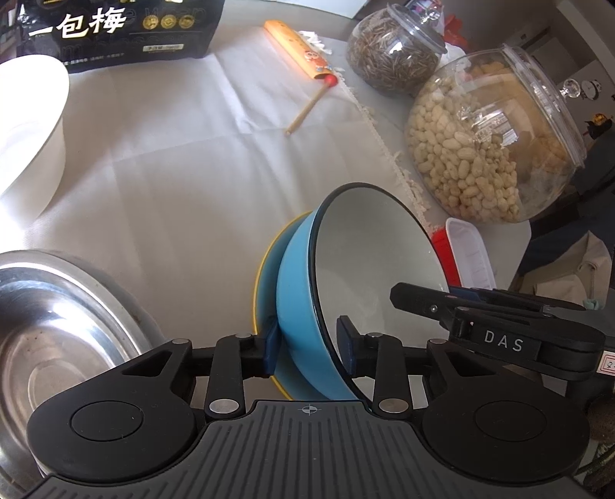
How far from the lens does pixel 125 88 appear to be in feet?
0.727

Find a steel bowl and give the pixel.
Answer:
(58,318)

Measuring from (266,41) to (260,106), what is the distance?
0.171m

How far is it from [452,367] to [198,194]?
0.226 metres

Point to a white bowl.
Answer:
(35, 127)

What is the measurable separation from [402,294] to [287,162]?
18.2 cm

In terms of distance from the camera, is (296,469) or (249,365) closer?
(296,469)

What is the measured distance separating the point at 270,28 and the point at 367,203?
39.4 centimetres

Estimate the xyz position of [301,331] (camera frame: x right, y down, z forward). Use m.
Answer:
(-0.003, 0.033, 0.117)

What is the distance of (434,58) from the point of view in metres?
0.375

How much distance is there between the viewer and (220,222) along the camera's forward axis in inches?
9.20

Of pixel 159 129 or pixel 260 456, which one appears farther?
pixel 159 129

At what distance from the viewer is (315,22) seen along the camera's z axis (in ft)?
4.432

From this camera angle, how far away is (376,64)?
395 millimetres

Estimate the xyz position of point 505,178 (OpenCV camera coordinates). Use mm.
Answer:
(267, -101, 313)

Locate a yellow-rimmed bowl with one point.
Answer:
(263, 268)

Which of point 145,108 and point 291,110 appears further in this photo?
point 291,110

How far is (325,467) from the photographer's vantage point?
42mm

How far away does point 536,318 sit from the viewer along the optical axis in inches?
4.33

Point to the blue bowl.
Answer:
(303, 268)

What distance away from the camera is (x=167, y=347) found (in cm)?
8.4
